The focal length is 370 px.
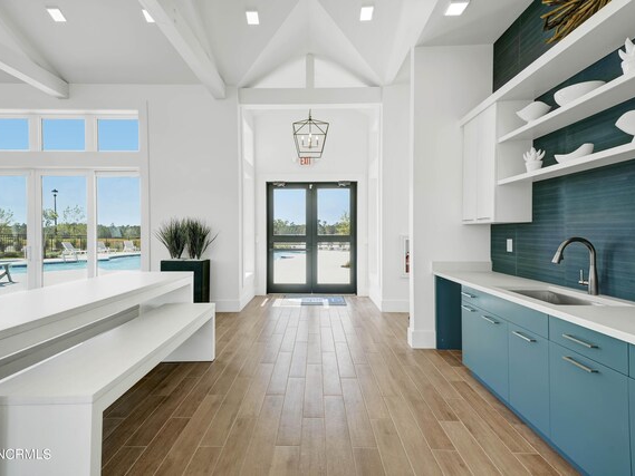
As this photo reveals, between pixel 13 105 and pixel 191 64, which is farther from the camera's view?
pixel 13 105

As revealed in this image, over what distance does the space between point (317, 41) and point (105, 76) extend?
3.18 metres

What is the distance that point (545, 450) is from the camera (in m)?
2.09

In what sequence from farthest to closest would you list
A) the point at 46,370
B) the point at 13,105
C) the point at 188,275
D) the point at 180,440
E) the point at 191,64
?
the point at 13,105 > the point at 191,64 > the point at 188,275 > the point at 180,440 > the point at 46,370

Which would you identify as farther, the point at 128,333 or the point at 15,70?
the point at 15,70

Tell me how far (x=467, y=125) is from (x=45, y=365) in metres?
3.93

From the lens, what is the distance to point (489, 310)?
111 inches

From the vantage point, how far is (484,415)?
249cm

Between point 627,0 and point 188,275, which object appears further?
point 188,275

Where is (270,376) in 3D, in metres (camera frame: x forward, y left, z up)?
(3.13, 0.40, -1.17)

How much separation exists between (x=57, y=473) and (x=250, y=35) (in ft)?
16.3

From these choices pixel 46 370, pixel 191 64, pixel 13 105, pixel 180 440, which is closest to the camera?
pixel 46 370

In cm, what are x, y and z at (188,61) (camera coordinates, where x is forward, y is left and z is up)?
(430, 152, 207)

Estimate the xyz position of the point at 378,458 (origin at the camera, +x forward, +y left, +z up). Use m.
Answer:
(1.99, -0.33, -1.18)

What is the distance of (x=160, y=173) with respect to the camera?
5.60 meters

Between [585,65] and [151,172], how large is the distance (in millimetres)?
5311

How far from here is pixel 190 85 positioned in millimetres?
5583

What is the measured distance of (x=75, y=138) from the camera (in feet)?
18.7

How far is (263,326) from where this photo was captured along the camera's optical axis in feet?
15.8

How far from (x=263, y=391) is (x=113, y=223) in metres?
4.29

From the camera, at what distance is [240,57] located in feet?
16.7

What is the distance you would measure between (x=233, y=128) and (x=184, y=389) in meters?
3.96

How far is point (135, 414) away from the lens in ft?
8.03
